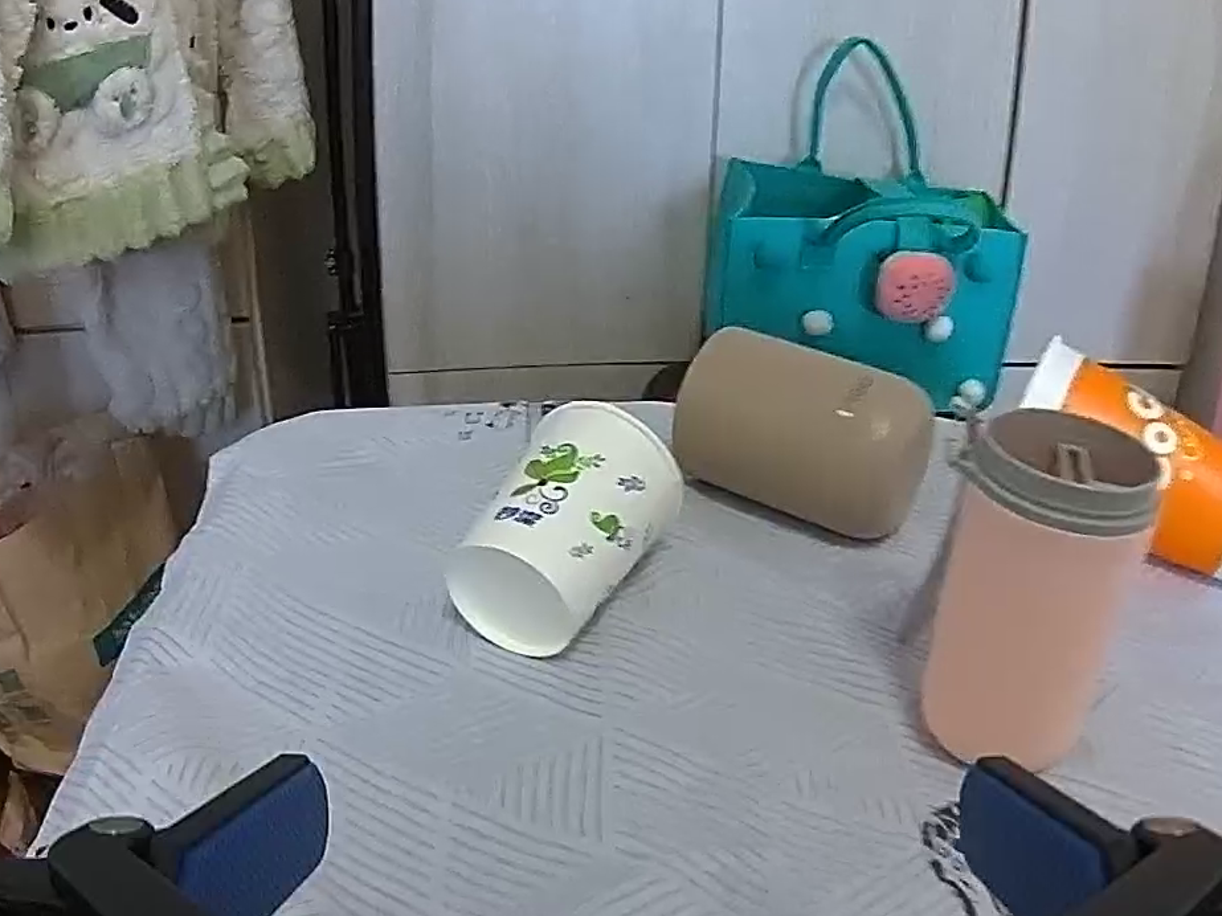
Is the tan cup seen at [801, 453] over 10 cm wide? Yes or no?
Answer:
no
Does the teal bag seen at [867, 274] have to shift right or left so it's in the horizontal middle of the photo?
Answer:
left
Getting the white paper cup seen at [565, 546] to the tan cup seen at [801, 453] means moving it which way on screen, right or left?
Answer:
right
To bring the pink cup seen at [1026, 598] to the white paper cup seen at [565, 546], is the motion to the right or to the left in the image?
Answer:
left
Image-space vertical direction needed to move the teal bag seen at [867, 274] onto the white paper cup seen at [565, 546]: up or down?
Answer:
down
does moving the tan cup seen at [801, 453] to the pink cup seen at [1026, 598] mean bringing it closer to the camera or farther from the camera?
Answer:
closer
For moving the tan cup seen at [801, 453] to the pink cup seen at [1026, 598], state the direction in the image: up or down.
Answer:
down
